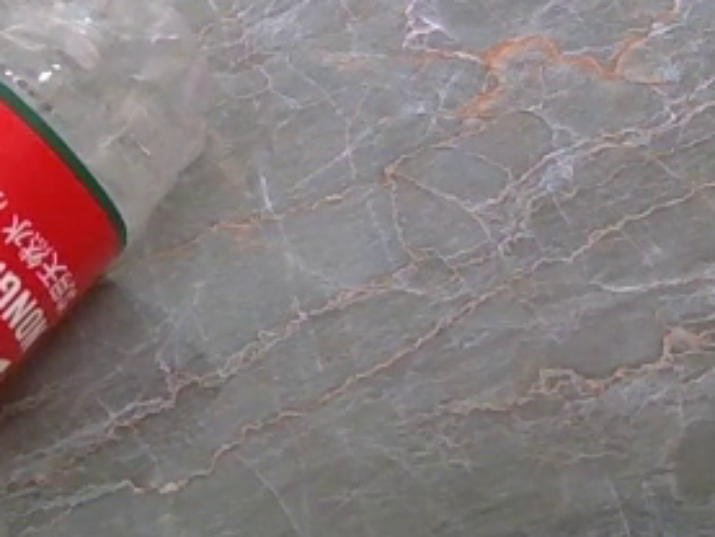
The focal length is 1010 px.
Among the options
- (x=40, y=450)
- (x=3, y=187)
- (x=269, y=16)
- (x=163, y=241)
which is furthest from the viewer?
(x=269, y=16)

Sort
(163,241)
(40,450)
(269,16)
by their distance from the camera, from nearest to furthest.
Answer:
(40,450), (163,241), (269,16)

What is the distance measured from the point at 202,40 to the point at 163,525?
119 millimetres

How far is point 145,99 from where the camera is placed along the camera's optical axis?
0.593 ft

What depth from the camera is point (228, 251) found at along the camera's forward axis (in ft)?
0.665

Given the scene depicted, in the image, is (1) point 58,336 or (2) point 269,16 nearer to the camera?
(1) point 58,336

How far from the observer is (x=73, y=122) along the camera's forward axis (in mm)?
170

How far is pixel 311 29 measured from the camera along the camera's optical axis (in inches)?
9.37

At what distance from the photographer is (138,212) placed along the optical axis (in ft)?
0.604

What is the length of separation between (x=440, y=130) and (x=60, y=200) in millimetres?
80

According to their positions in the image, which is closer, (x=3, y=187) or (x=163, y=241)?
(x=3, y=187)

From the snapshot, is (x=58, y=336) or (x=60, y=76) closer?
(x=60, y=76)

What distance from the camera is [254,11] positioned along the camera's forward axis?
24.5 cm

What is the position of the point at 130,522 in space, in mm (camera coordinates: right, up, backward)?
(-37, -41, -173)

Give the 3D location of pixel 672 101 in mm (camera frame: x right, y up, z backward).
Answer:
(66, 35, -204)

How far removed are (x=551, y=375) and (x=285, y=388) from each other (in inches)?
1.84

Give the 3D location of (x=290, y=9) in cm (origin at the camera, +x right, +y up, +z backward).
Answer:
(-1.6, 6.2, -24.4)

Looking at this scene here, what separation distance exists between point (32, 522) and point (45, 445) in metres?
0.014

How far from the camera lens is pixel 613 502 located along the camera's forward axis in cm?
15.8

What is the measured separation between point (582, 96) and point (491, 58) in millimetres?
24

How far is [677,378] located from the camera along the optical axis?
0.167 m

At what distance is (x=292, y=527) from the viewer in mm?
167

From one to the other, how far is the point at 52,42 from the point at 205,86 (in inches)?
1.25
